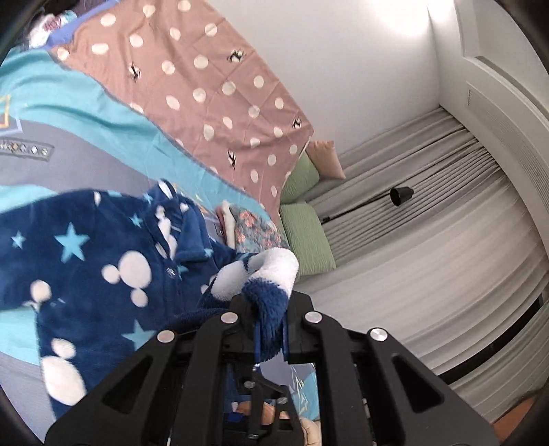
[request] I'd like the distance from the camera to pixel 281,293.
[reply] around 8.5 cm
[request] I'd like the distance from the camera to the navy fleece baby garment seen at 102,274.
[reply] around 20.4 cm
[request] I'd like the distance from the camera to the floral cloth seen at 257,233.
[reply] around 53.6 cm
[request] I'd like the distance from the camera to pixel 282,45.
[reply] around 81.7 cm
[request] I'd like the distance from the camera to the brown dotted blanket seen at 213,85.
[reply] around 74.6 cm
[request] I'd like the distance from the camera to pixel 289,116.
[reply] around 110.0 cm
